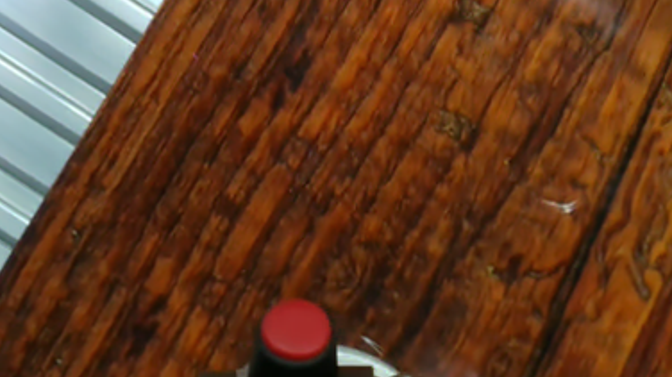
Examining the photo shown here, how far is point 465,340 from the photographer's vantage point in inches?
21.59

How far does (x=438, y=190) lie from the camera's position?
547mm

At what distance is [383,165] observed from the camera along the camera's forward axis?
1.787 feet

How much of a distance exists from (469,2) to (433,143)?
0.10 meters

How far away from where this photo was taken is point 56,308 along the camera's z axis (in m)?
0.53

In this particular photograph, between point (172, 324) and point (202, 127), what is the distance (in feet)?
0.44

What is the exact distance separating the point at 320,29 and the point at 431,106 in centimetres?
9.1

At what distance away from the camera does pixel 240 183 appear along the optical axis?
1.768ft

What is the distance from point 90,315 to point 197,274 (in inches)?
3.00

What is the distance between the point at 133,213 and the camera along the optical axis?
1.754 ft

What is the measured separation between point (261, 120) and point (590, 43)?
8.93 inches

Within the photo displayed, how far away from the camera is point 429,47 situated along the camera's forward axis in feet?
1.79

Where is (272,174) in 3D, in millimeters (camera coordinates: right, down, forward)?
(-43, -10, 540)

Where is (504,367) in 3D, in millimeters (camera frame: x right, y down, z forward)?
(113, 119, 550)

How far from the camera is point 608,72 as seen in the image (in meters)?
0.55

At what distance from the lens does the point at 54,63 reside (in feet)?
1.75

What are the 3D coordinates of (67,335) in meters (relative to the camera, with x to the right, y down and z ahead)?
(-0.179, 0.098, 0.532)

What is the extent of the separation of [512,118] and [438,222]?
85mm
